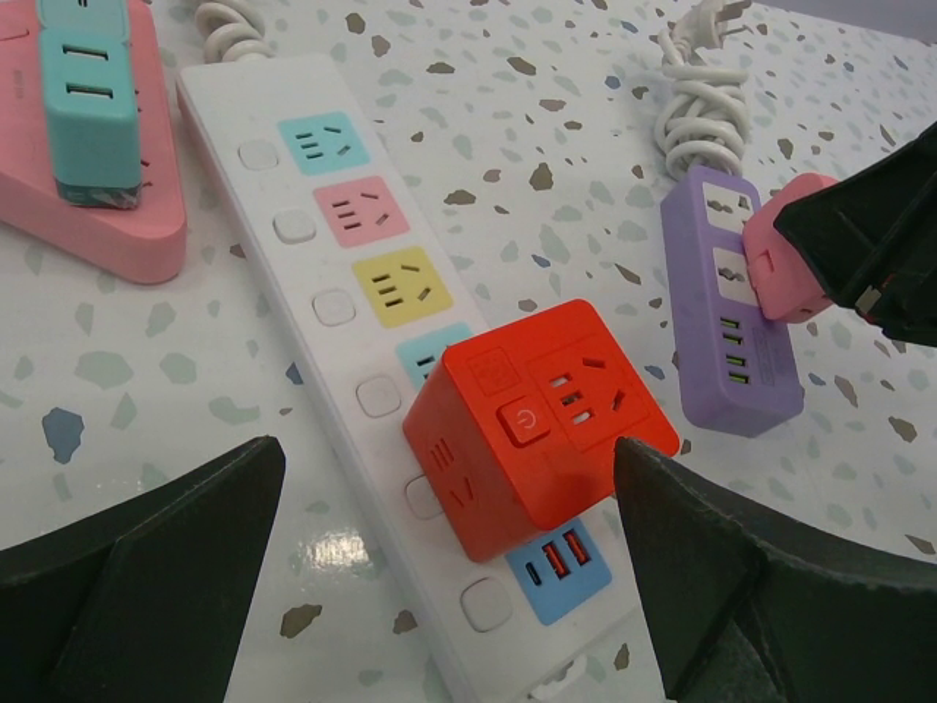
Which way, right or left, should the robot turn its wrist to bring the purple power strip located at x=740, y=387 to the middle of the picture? right
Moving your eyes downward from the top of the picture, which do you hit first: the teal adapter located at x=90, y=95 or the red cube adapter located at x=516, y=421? the teal adapter
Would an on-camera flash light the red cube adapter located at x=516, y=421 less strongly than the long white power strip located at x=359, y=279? no
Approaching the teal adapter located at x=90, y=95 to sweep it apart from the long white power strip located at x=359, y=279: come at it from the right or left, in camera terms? right
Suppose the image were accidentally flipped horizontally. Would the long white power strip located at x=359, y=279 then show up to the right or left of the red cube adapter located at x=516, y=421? right
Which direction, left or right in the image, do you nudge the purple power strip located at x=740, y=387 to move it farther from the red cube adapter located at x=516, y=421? right
